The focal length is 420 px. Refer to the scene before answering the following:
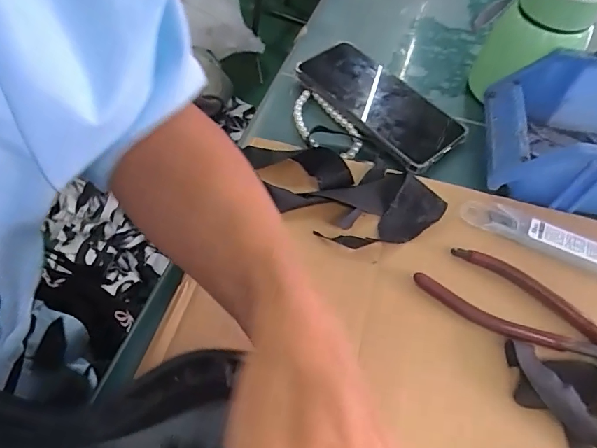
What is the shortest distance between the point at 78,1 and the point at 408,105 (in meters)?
0.309

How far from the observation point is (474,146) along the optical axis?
399mm

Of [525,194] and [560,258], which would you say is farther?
[525,194]

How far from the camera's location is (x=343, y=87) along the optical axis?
0.411m

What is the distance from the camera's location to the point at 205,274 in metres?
0.203

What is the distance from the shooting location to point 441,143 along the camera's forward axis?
38.1cm

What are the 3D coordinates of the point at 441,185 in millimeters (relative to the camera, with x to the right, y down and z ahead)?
(118, -32, 348)

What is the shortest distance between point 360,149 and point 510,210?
0.437 ft

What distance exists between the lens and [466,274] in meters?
0.311

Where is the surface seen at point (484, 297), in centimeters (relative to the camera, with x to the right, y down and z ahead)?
(13.3, 5.2, 30.4)

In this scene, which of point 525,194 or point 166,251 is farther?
point 525,194

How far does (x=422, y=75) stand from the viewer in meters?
0.469

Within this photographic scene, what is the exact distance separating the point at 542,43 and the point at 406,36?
15.4cm

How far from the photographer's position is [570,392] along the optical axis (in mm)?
254

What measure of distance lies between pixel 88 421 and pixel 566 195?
363mm

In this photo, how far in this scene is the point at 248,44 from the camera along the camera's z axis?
1.604 m

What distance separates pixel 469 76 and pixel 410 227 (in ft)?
0.748

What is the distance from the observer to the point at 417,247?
31.7cm

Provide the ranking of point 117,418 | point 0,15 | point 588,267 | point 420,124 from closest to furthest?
point 0,15 < point 117,418 < point 588,267 < point 420,124

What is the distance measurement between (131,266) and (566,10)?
101.2cm

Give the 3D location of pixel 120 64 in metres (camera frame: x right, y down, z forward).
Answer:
(-0.082, -0.073, 0.188)

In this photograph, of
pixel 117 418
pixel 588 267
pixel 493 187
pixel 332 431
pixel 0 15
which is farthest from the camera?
pixel 493 187

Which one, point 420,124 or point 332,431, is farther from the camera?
point 420,124
